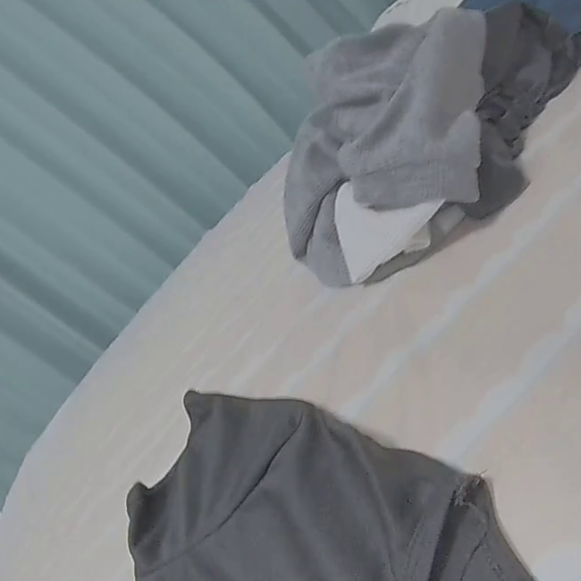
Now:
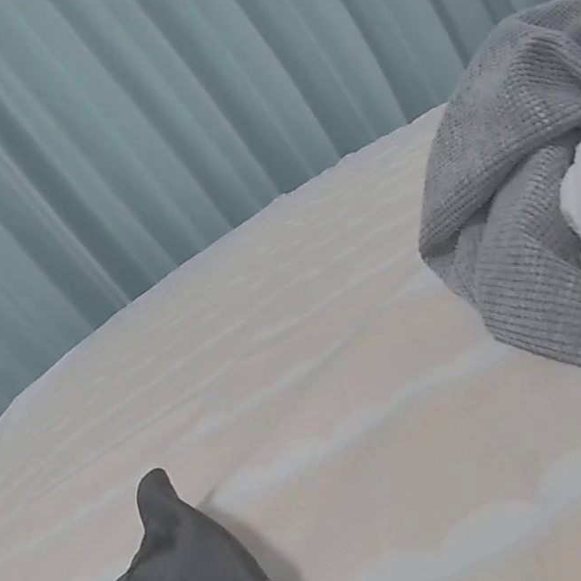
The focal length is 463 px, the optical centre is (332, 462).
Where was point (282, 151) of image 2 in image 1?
[196, 192]
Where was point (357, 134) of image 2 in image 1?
[251, 161]
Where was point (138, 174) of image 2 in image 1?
[81, 241]
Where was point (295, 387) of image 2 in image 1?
[248, 341]
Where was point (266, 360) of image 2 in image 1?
[230, 337]
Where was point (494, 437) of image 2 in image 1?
[326, 323]
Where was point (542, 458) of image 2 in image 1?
[341, 322]
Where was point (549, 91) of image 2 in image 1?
[321, 169]
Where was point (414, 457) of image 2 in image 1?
[300, 342]
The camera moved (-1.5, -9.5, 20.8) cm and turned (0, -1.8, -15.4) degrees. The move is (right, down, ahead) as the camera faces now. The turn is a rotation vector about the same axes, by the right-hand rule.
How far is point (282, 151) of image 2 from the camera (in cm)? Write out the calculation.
Same point in image 1: (196, 192)
Lens distortion: too large to triangulate
Depth by eye ≈ 104.0 cm
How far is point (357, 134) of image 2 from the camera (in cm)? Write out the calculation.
Same point in image 1: (251, 161)
Lens distortion: too large to triangulate
Depth by eye ≈ 102.0 cm
